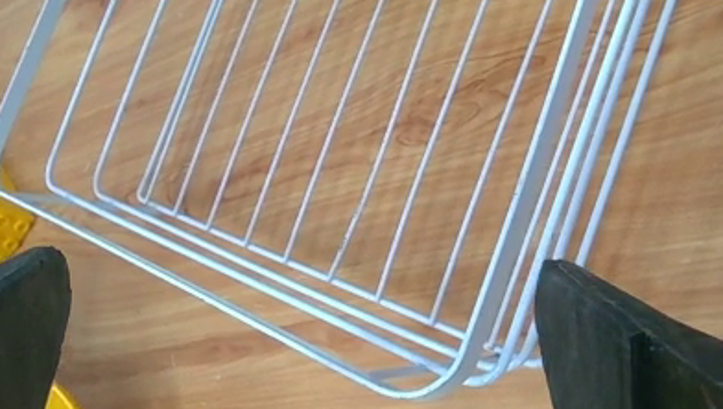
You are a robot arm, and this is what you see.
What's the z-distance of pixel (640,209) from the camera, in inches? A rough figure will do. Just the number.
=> 13
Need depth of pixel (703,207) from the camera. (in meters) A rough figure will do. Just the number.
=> 0.31
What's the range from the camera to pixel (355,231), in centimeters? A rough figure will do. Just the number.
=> 40
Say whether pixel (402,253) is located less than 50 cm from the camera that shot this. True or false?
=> True.
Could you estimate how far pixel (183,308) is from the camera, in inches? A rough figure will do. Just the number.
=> 18
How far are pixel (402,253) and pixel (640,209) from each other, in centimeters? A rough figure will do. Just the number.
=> 11
